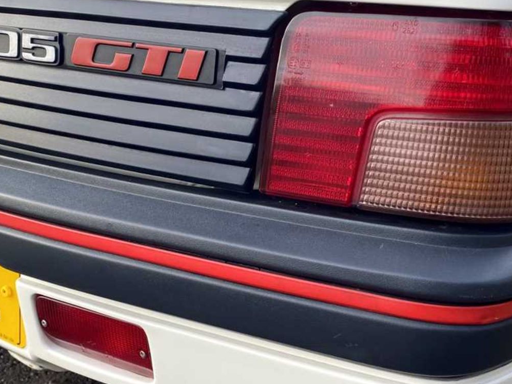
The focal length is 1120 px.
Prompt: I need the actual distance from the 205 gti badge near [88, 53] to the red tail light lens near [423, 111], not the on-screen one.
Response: They're about 38.3 cm apart.

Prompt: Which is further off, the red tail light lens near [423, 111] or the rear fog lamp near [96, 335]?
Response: The rear fog lamp is farther.

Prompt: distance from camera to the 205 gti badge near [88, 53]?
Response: Depth: 125.8 cm.

